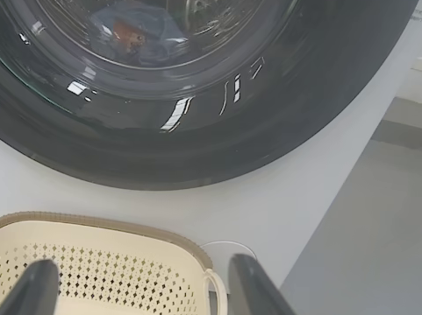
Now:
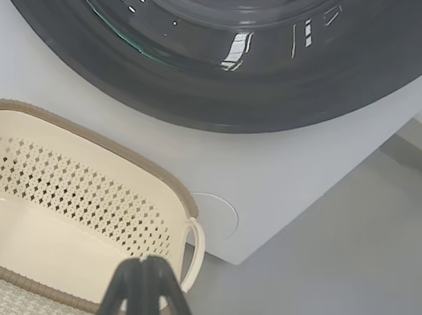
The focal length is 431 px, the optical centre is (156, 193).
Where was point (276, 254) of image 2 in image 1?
[312, 276]
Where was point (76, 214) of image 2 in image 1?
[103, 296]
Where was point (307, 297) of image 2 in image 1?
[356, 310]
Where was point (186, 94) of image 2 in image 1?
[162, 162]
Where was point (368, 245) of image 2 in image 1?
[404, 239]
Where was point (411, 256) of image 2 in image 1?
out of view
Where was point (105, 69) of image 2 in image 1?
[85, 163]
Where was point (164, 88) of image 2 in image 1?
[142, 163]
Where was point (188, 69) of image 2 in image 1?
[157, 141]
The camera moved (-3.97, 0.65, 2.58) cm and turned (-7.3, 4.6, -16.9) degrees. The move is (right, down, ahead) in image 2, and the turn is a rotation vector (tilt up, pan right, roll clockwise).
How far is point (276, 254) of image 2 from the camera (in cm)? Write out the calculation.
Match in image 1: (312, 276)
Lens distortion: small
Corrected for the turn = (312, 276) rotated by (7.3, -4.6, 16.9) degrees = (250, 254)
Parallax in x = 250 - 276 = -26 px
Pixels from centre = 250 - 156 = 94 px
Depth = (focal length * move right - pixels from centre * move ahead) / parallax = (431 * (-3.97) - 94 * 2.58) / (-26) = (-1711.07 - 242.52) / (-26) = -1953.59 / (-26) = 75.1 cm
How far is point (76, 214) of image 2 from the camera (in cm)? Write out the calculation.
Match in image 1: (103, 296)
Lens distortion: small
Corrected for the turn = (103, 296) rotated by (7.3, -4.6, 16.9) degrees = (50, 217)
Parallax in x = 50 - 76 = -26 px
Pixels from centre = 50 - 156 = -106 px
Depth = (focal length * move right - pixels from centre * move ahead) / parallax = (431 * (-3.97) - (-106) * 2.58) / (-26) = (-1711.07 - (-273.48)) / (-26) = -1437.59 / (-26) = 55.3 cm
